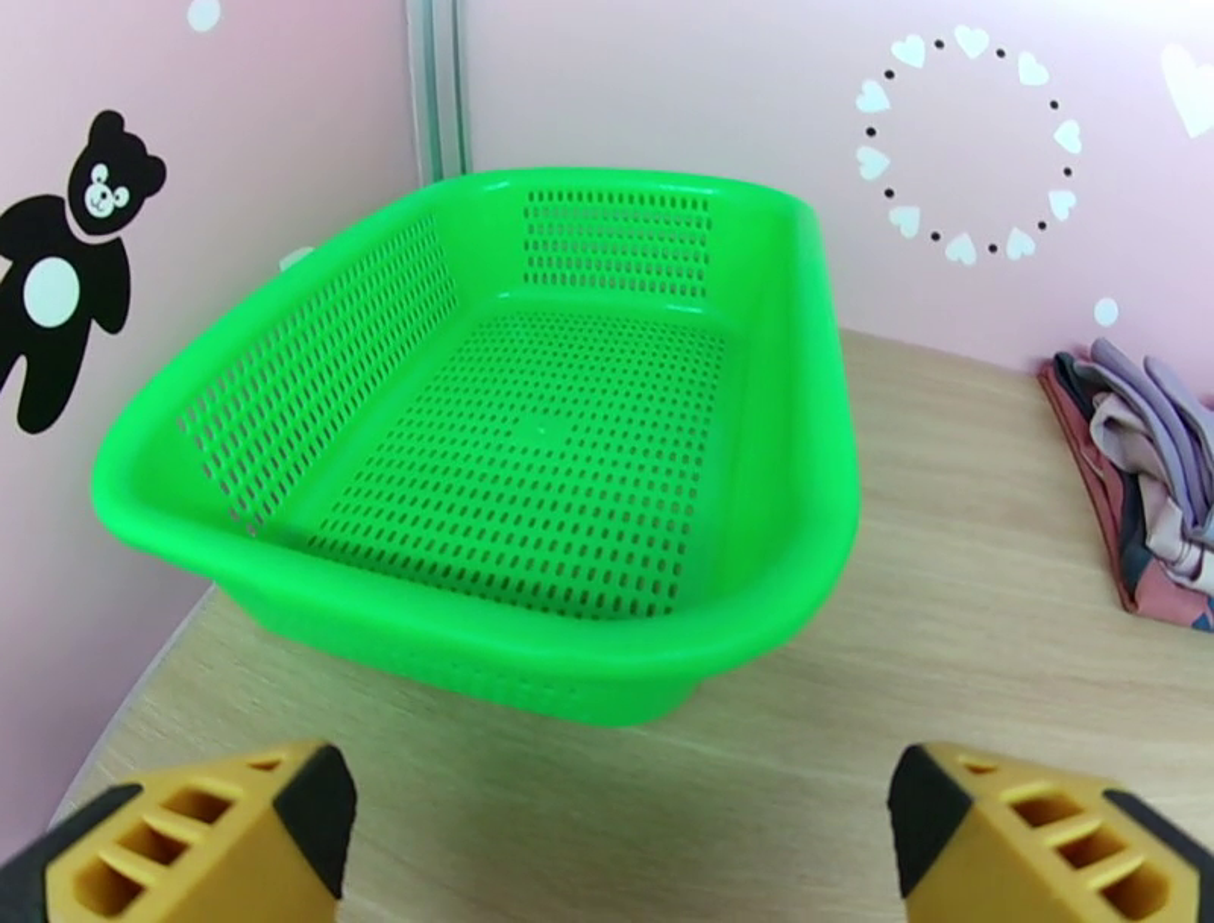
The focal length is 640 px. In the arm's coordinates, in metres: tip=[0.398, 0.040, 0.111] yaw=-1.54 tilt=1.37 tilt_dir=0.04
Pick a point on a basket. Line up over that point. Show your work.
Basket: pixel (521, 450)
Where the gripper would land: (628, 909)
Gap right in the picture ≈ -0.051 m
Gap up in the picture ≈ 0.213 m
Picture right, in the arm's axes = (cos(yaw), sin(yaw)) = (cos(-1.54), sin(-1.54)) = (0.031, -1.000)
Picture up, in the arm's axes = (-sin(yaw), cos(yaw)) = (1.000, 0.031)
Move = gap right × picture right + gap up × picture up = -0.051 × (0.031, -1.000) + 0.213 × (1.000, 0.031) = (0.211, 0.058) m
Target = tip + move = (0.398, 0.040) + (0.211, 0.058) = (0.609, 0.098) m
Distance to move = √(0.211² + 0.058²) = 0.219 m
Lined up to begin with (within 0.02 m)? 0.219 ≥ 0.02, so no
